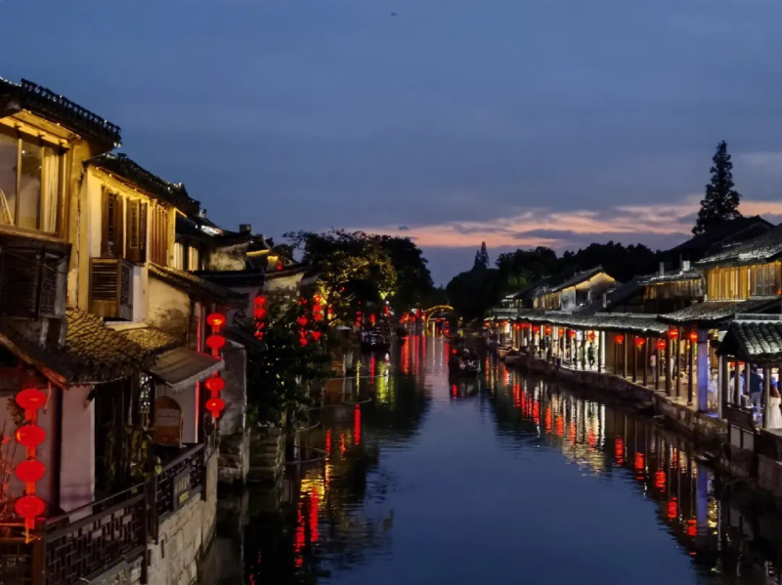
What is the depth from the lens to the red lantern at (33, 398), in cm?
1216.4
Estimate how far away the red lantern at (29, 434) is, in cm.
1221.1
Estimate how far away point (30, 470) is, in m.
12.188
